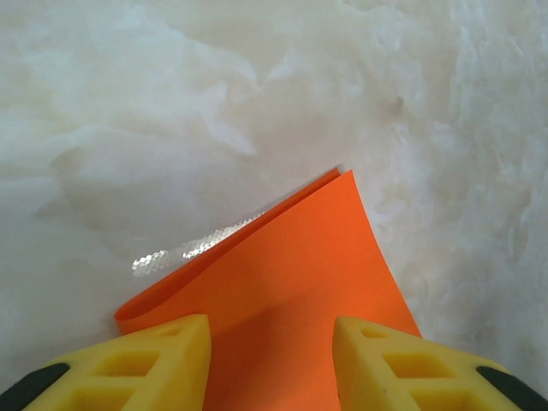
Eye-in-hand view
so is the orange sheet at (305, 265) left of the tool tip or what
(yes/no) Answer: no
How far back from the lens is the orange sheet at (305, 265) in m? Answer: 0.117 m
